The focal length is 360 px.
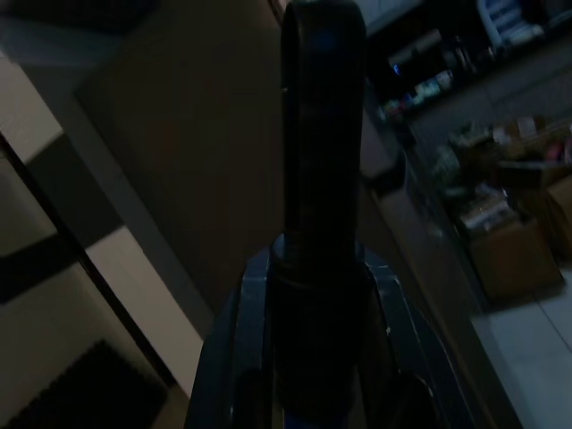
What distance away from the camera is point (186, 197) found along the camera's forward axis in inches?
30.83

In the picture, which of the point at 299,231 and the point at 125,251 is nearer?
the point at 299,231

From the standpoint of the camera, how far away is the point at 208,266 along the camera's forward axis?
2.676ft

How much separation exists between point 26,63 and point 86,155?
8.65 inches

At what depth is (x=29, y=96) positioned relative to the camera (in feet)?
2.434

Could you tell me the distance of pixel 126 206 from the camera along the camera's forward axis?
0.795 meters

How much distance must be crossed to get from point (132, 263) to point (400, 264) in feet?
1.893

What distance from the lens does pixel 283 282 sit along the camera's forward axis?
0.255ft

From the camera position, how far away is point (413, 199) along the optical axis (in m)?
0.656

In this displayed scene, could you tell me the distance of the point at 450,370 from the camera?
65 millimetres

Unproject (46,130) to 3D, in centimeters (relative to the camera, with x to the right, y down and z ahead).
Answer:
(-52.8, -18.5, 75.9)

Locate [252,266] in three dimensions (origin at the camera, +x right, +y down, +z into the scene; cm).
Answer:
(-0.8, 1.2, 8.0)

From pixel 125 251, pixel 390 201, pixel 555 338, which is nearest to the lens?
pixel 390 201

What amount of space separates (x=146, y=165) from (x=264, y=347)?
2.640ft

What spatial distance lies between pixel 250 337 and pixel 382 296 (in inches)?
1.07

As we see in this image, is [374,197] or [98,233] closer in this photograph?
[374,197]

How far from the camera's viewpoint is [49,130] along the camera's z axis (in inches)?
29.79

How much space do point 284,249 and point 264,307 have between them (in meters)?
0.014

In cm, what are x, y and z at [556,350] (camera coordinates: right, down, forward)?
(79.5, 40.4, 104.8)

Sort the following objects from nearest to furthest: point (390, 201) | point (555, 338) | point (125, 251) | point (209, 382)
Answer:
point (209, 382)
point (390, 201)
point (125, 251)
point (555, 338)

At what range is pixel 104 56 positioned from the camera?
0.906 m

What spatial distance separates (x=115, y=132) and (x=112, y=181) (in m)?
0.111
